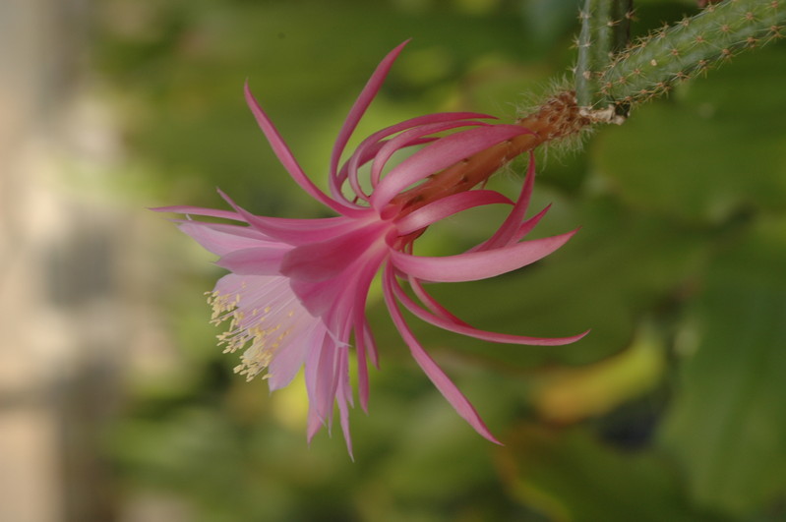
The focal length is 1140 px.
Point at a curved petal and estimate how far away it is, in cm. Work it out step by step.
Position in the image: (473, 330)
Edge pixels: (396, 297), (583, 336)
Span in the image = sqrt((583 - 396)**2 + (336 - 297)**2) = 191 px
Physical span ~ 3.8 cm
Distance from the camera = focal length * physical span / span in the image = 1140 * 3.8 / 191 = 22.7 cm
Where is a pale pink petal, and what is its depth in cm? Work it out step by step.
Position in the image: (477, 261)
Edge pixels: (396, 267), (572, 236)
Span in the image = sqrt((572 - 396)**2 + (267 - 236)**2) = 179 px
Physical span ~ 3.3 cm
Distance from the camera = focal length * physical span / span in the image = 1140 * 3.3 / 179 = 21.0 cm
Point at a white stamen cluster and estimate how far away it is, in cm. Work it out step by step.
Position in the image: (252, 327)
Edge pixels: (216, 290), (274, 355)
Span in the image = sqrt((274 - 216)**2 + (355 - 290)**2) = 87 px
Physical span ~ 2.0 cm
Distance from the camera = focal length * physical span / span in the image = 1140 * 2.0 / 87 = 26.2 cm
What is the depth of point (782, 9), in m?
0.208
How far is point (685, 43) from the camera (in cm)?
21.8
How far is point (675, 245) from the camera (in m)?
0.395
